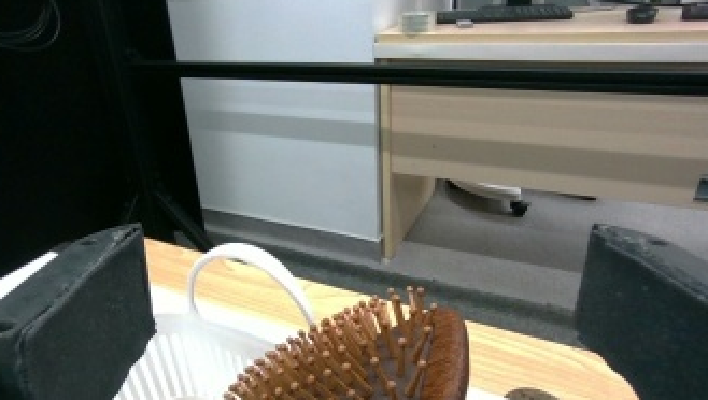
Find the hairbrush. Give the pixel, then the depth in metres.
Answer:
[349, 396], 0.142 metres

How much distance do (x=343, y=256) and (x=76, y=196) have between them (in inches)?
35.13

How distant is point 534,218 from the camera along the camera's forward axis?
180.7cm

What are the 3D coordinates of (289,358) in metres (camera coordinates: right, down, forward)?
(-0.026, 0.064, 0.185)

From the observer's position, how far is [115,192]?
1.526 meters

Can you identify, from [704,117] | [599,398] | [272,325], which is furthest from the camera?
[704,117]

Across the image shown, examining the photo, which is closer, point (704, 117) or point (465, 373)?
point (465, 373)

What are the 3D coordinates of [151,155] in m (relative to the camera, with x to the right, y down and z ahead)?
(-0.657, -0.143, 1.477)

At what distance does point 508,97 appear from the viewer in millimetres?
1252

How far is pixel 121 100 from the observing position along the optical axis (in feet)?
4.444

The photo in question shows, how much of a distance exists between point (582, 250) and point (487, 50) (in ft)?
2.680

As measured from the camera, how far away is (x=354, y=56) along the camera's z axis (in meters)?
1.329

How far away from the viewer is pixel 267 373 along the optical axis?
18.7cm

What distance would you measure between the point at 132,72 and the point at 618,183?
138.3cm

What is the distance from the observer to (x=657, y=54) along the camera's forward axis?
3.388 ft

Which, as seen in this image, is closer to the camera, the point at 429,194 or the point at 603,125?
the point at 603,125

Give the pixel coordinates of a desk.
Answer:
[575, 100]

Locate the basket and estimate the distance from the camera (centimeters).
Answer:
(156, 383), 28.4 centimeters

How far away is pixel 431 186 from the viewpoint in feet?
6.512

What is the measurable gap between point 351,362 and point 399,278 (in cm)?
136.1
